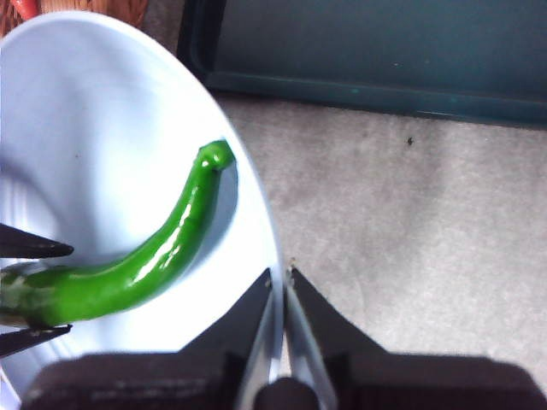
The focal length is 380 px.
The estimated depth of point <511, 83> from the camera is 17.7 cm.
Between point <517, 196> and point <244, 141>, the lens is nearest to point <517, 196>.
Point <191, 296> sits 16.5 cm from the camera.
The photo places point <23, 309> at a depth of 17.3 cm.
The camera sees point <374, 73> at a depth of 20.5 cm.
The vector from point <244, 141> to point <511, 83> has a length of 14.7 cm.
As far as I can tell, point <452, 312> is 19.0 cm from the camera.
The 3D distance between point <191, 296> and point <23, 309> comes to 7.8 cm.
